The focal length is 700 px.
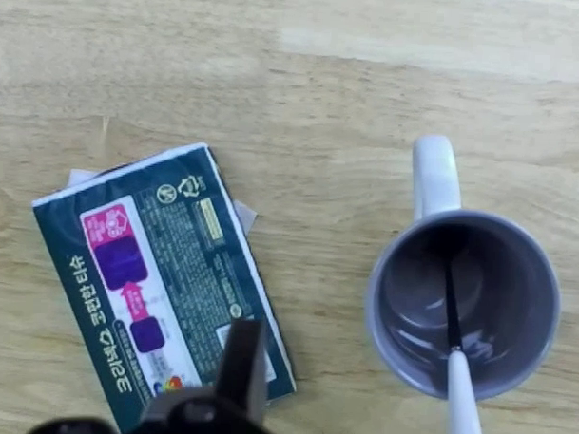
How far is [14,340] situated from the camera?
449 millimetres

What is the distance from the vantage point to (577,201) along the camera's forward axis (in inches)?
16.33

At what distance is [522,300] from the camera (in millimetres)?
336

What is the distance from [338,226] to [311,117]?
6.9 centimetres

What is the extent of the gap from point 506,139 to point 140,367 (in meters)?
0.257

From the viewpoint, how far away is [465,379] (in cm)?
29.1

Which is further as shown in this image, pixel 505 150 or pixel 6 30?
pixel 6 30

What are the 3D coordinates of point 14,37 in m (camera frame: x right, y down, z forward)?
(-0.169, -0.110, 0.449)

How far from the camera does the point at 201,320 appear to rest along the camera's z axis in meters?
0.407

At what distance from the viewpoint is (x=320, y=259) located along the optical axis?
430 millimetres

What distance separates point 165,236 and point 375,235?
125 mm

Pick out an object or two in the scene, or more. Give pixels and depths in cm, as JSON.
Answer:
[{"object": "spoon", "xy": [463, 406], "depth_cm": 27.7}]

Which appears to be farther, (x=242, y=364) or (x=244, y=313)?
(x=244, y=313)

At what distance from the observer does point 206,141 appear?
43.7cm

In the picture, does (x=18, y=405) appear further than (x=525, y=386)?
Yes

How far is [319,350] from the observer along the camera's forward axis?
430 millimetres

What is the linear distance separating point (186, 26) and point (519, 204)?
23.0 centimetres

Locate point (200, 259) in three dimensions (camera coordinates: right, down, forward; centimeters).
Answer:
(-5.2, 2.5, 40.8)
